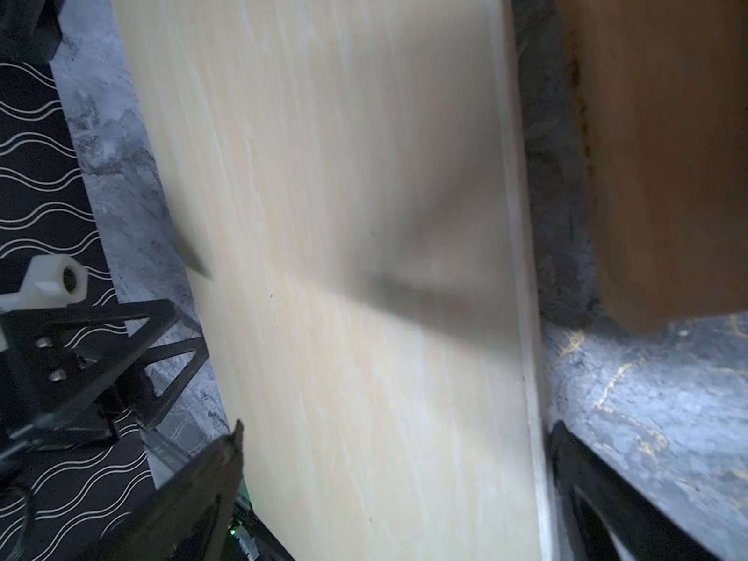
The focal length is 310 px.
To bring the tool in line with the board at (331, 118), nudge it left.
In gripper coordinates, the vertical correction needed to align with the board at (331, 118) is 3.3 in up.
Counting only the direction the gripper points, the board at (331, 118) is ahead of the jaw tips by 2.7 in.
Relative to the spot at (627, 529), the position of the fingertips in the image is higher.
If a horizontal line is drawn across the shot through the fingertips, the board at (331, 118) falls above it.
